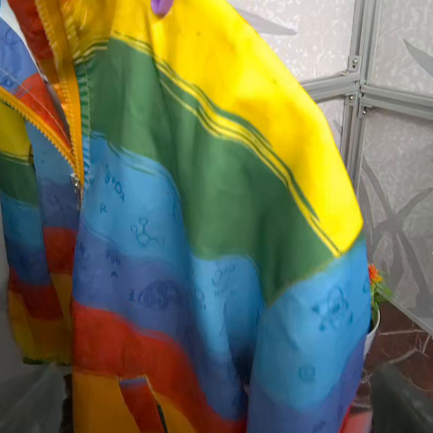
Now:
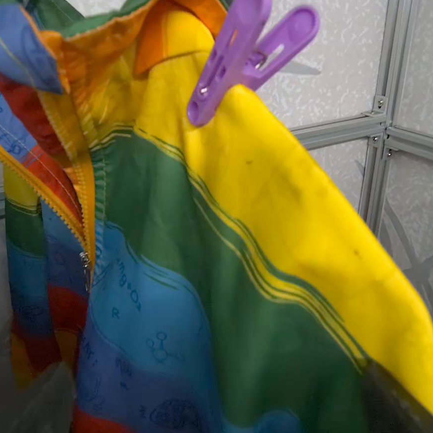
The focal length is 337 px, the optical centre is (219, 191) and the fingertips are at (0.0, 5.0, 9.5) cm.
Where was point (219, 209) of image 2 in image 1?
[179, 80]
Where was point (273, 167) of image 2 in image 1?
[215, 32]
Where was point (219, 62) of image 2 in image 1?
out of view
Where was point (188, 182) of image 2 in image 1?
[155, 69]
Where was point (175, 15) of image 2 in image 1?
out of view
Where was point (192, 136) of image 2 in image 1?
[156, 28]
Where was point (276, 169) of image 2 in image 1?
[218, 33]
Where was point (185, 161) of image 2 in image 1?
[152, 51]
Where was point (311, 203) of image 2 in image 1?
[242, 50]
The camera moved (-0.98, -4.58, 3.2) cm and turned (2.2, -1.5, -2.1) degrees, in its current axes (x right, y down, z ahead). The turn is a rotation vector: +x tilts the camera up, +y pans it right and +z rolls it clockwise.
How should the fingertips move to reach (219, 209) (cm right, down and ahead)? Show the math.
Match in image 1: (179, 80)
Lens distortion: small, but non-square pixels can throw off triangulation
Estimated depth: about 11.6 cm
Right of the camera = (x - centre x) * depth / focal length = (219 - 219) * 11.6 / 337 = 0.0 cm
Down from the camera = (y - centre y) * depth / focal length = (209 - 191) * 11.6 / 337 = 0.6 cm
Offset = (right, down, depth) - fingertips = (0.0, 0.6, 11.6) - (0.0, 5.0, 9.5) = (0.0, -4.4, 2.1) cm
Between the fingers? no
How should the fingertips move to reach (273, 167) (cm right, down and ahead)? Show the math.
Match in image 1: (215, 32)
Lens distortion: small, but non-square pixels can throw off triangulation
Estimated depth: about 10.4 cm
Right of the camera = (x - centre x) * depth / focal length = (273 - 219) * 10.4 / 337 = 1.7 cm
Down from the camera = (y - centre y) * depth / focal length = (167 - 191) * 10.4 / 337 = -0.7 cm
Offset = (right, down, depth) - fingertips = (1.7, -0.7, 10.4) - (0.0, 5.0, 9.5) = (1.7, -5.7, 0.9) cm
Between the fingers? no
